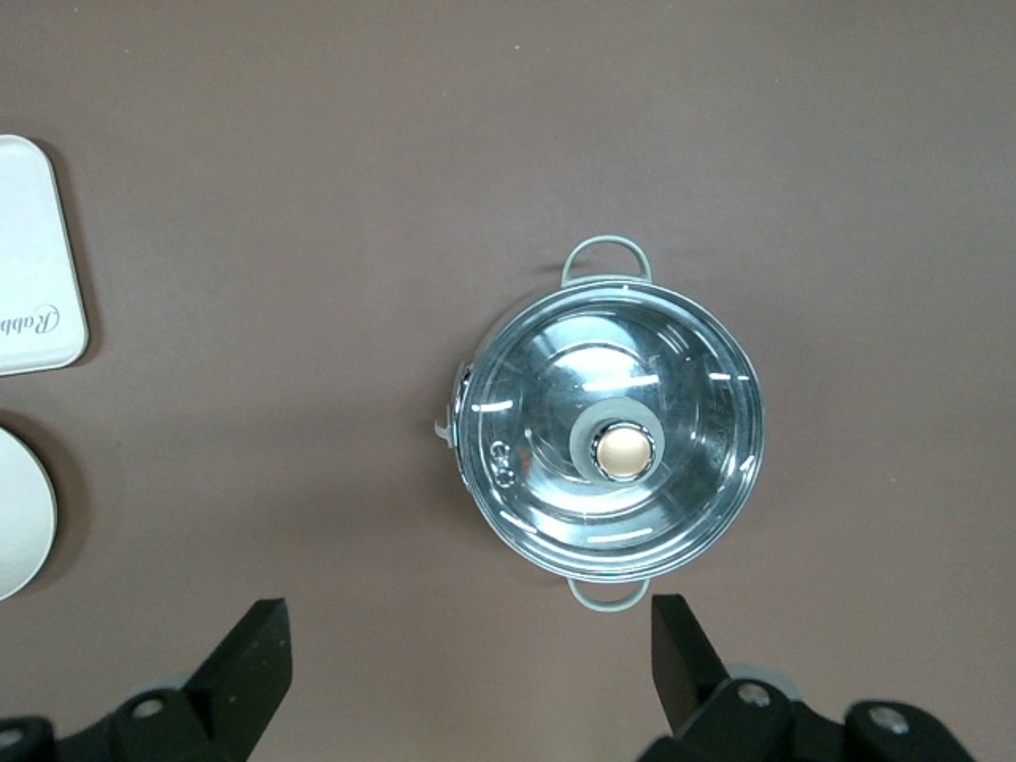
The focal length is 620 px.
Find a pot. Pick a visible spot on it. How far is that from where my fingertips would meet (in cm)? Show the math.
Where the fingertips would meet: pixel (471, 607), depth ≈ 16.4 cm
Pot: pixel (605, 424), depth ≈ 42.8 cm
Forward = object depth - fingertip depth = 42.8 - 16.4 = 26.4 cm
Right of the fingertips ≈ 7.6 cm
Down from the fingertips ≈ -3.1 cm
Total distance = √(forward² + right² + down²) = √(26.4² + 7.6² + (-3.1)²) = 27.6 cm
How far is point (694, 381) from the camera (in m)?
0.528
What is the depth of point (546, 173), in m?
0.582
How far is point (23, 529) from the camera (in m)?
0.619
